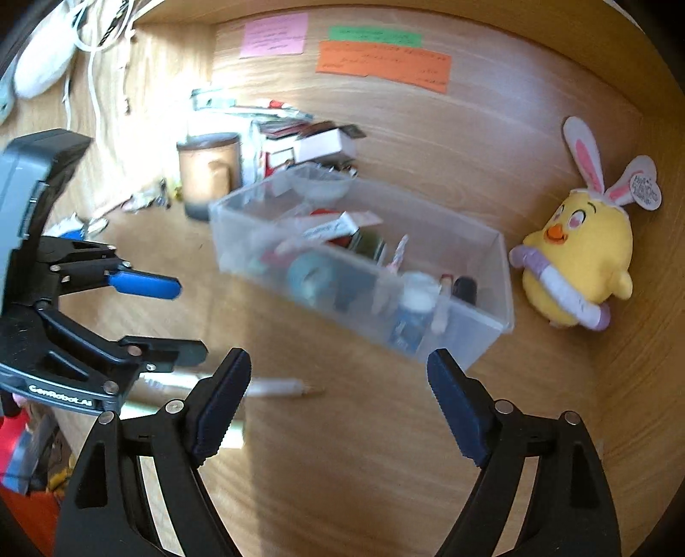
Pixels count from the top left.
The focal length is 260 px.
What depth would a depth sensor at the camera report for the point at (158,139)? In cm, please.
36.5 cm
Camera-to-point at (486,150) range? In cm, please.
29.8 cm
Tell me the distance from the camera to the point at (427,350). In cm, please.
19.3 cm
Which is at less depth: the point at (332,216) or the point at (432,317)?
the point at (432,317)
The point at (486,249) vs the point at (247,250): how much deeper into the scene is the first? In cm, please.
4.6 cm
